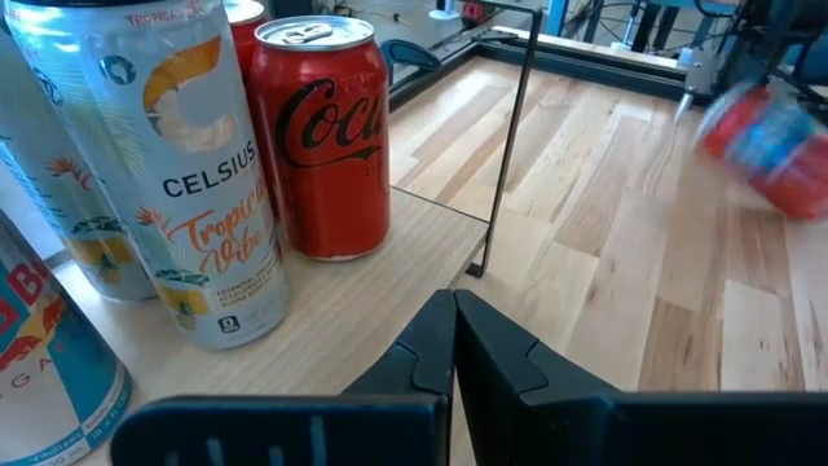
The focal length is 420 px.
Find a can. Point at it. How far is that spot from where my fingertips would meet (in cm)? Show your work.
Where the fingertips would meet: pixel (455, 310), depth ≈ 11.0 cm
Can: pixel (136, 57), depth ≈ 11.3 cm
Ahead = object depth − fingertip depth = 11.3 − 11.0 = 0.3 cm
Right of the fingertips ≈ -8.6 cm
Down from the fingertips ≈ -6.8 cm
Straight-line distance = √(ahead² + right² + down²) = √(0.3² + (-8.6)² + (-6.8)²) = 11.0 cm
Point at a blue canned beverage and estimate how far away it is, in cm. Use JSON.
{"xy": [65, 376], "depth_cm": 14.7}
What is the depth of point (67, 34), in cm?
10.7
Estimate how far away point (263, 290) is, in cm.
19.2
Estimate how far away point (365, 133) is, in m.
0.201
